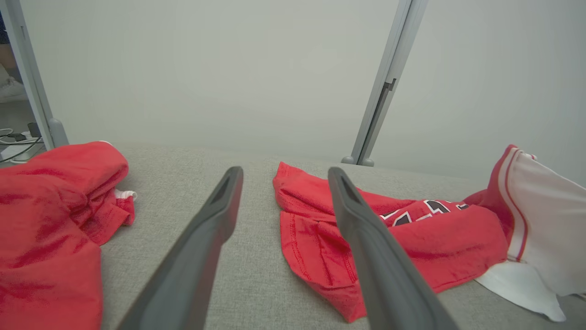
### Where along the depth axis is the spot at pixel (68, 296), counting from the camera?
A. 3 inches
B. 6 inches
B

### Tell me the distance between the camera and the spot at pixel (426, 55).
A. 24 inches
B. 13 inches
A

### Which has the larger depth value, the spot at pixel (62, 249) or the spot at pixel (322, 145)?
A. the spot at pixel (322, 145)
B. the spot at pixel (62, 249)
A

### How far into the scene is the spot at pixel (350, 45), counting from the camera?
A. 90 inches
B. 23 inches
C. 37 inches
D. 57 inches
B

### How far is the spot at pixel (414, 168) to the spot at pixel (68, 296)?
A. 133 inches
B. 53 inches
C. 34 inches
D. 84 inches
C

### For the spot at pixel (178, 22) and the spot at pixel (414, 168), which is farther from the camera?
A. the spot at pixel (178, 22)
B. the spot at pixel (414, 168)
B

